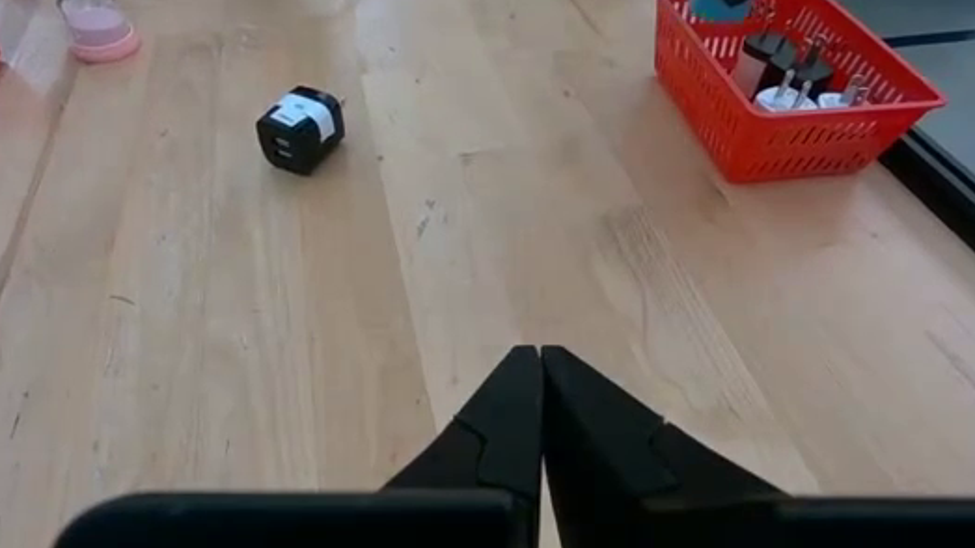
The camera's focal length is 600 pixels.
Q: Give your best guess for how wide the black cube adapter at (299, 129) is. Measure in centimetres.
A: 5.0 centimetres
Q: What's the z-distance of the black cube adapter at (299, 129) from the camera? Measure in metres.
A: 0.324 metres
